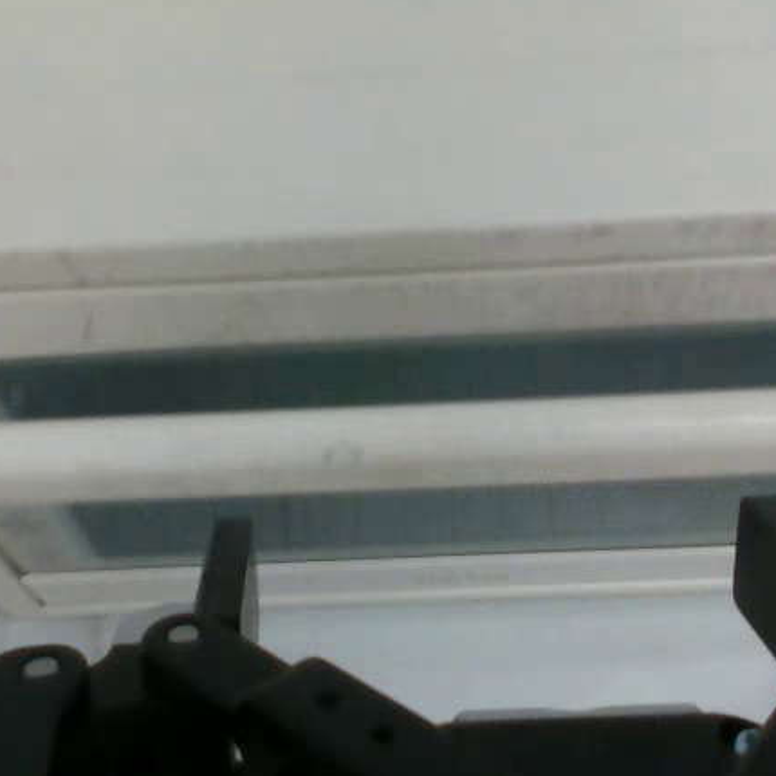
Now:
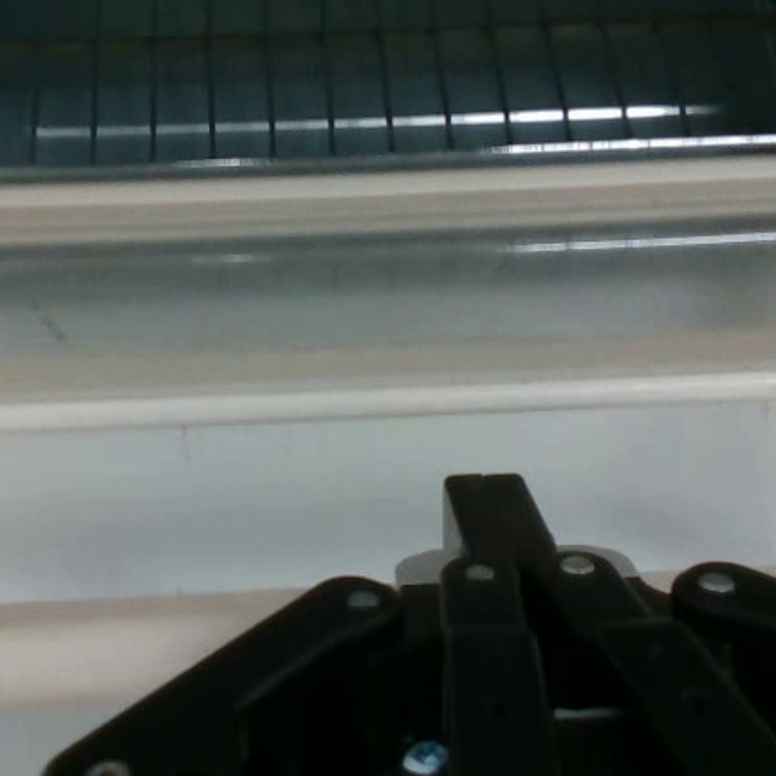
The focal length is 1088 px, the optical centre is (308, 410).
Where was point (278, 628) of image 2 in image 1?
on the gripper
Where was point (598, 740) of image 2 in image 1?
on the gripper
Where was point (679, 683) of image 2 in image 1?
on the gripper
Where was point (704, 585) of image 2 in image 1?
on the gripper
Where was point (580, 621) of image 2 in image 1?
on the gripper
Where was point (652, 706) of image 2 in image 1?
on the gripper
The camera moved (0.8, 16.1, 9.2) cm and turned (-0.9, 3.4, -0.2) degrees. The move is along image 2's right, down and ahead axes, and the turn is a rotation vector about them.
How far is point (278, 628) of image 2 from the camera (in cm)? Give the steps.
In image 1: it moves with the camera, so can't triangulate
Depth ≈ 13.5 cm
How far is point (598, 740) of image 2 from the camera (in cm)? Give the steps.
In image 1: it moves with the camera, so can't triangulate
Depth ≈ 11.8 cm
